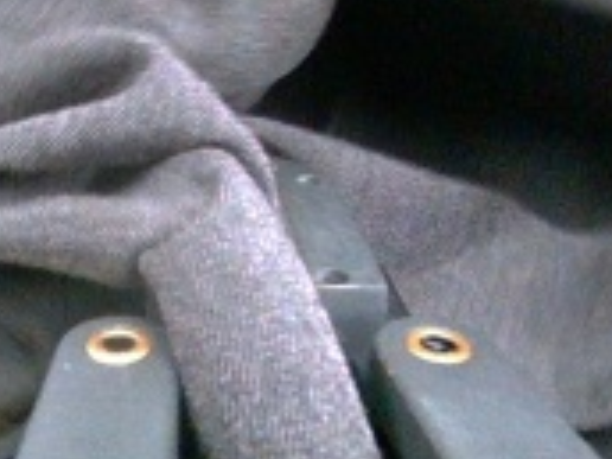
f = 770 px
Question: So is the dark cloth at 243,282 further from the camera than 100 mm, would you say? Answer yes or no.
Answer: no

Question: Next, the distance between point 154,119 and the dark cloth at 243,282. In millimetres, please. Number only.
Answer: 25

Question: Camera distance of point 1,112? In millimetres, please. Number only.
Answer: 94

Question: i need the depth for point 485,389
In millimetres, please. Number only.
Answer: 74

Question: What's the distance from my viewpoint to point 154,119? In millimetres, please. Number only.
Answer: 91

Question: What's nearer the camera in this picture, point 204,136 or point 304,450?
Answer: point 304,450

Question: What's the depth to point 254,322? In millimetres, please. Number only.
Answer: 78

Question: How far away does point 467,425 sit from the point where this was shot? In millimetres, please. Number only.
Answer: 69

